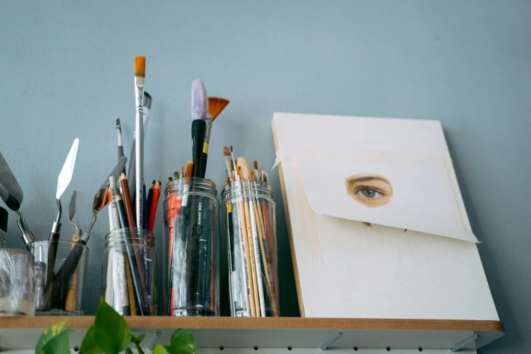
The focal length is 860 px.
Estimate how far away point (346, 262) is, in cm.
99.2
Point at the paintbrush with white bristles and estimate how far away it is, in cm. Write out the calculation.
Location: (199, 125)
Endpoints: (197, 176), (199, 79)
Span in the image = √((199 - 197)² + (176 - 79)²) = 97 px
True span ≈ 11.4 cm
Distance from the camera = focal length × true span / span in the image = 860 × 11.4 / 97 = 101.1 cm
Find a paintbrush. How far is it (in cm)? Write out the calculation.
Location: (140, 133)
Endpoints: (140, 56), (140, 227)
Span in the image = 227 - 56 = 171 px
True span ≈ 19.9 cm
Distance from the camera = focal length × true span / span in the image = 860 × 19.9 / 171 = 100.1 cm
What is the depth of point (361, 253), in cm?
100.2
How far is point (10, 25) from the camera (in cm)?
108.6
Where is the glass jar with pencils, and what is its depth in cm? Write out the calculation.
Location: (192, 247)
Endpoints: (190, 177), (192, 315)
Span in the image = √((192 - 190)² + (315 - 177)²) = 138 px
True span ≈ 14.8 cm
Distance from the camera = focal length × true span / span in the image = 860 × 14.8 / 138 = 92.2 cm
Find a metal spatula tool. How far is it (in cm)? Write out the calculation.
Location: (58, 194)
Endpoints: (46, 283), (76, 138)
Span in the image = √((76 - 46)² + (283 - 138)²) = 148 px
True span ≈ 16.4 cm
Distance from the camera = focal length × true span / span in the image = 860 × 16.4 / 148 = 95.3 cm
